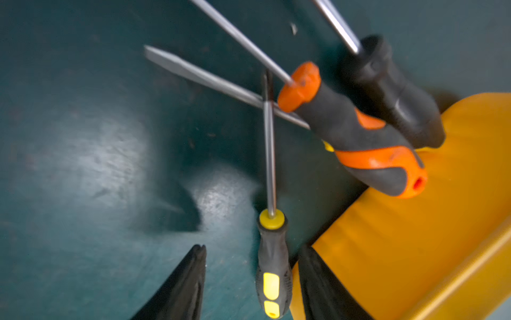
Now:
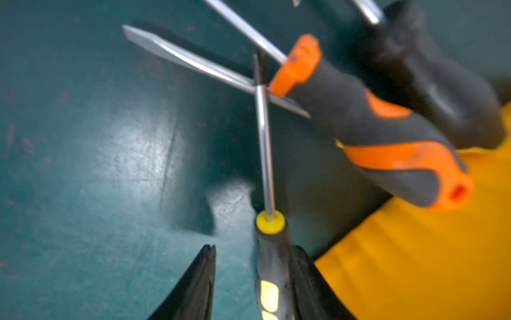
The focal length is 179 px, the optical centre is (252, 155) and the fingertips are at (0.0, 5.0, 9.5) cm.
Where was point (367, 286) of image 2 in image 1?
[352, 264]
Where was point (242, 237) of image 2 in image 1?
[244, 236]
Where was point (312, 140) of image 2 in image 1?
[304, 145]
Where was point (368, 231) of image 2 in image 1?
[349, 219]
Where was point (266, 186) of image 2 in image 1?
[269, 187]
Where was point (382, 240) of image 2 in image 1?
[361, 225]
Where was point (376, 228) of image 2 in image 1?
[355, 216]
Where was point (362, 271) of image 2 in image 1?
[348, 254]
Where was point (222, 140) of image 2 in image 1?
[228, 148]
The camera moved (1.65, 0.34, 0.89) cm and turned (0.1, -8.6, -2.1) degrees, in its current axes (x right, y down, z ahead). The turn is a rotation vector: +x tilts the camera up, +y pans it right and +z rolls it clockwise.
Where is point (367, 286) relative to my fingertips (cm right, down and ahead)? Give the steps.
Same point in image 1: (352, 264)
Lens distortion: small
With the camera's turn undone = (352, 264) rotated by (-0.1, 8.6, 2.1) degrees = (386, 280)
Disparity in x = 386 − 367 = 19 px
Pixels from centre = 386 − 252 = 134 px
Depth = (focal length × move right − pixels from centre × move ahead) ÷ disparity = (179 × 1.65 − 134 × 0.89) ÷ 19 = (295.35 − 119.26) ÷ 19 = 176.09 ÷ 19 = 9.3 cm
Right of the camera ≈ 5.9 cm
Down from the camera ≈ 6.3 cm
From the fingertips = (right, down, depth) − fingertips = (5.9, 6.3, 9.3) − (0.0, 5.0, 9.5) = (5.9, 1.3, -0.2) cm
Is that point where the fingertips would close? no
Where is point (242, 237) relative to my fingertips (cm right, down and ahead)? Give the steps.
Same point in image 1: (244, 236)
Lens distortion: small
With the camera's turn undone = (244, 236) rotated by (-0.1, 8.6, 2.1) degrees = (268, 237)
Disparity in x = 268 − 242 = 26 px
Pixels from centre = 268 − 252 = 16 px
Depth = (focal length × move right − pixels from centre × move ahead) ÷ disparity = (179 × 1.65 − 16 × 0.89) ÷ 26 = (295.35 − 14.24) ÷ 26 = 281.11 ÷ 26 = 10.8 cm
Right of the camera ≈ -0.6 cm
Down from the camera ≈ 4.6 cm
From the fingertips = (right, down, depth) − fingertips = (-0.6, 4.6, 10.8) − (0.0, 5.0, 9.5) = (-0.6, -0.4, 1.3) cm
Is that point where the fingertips would close? maybe
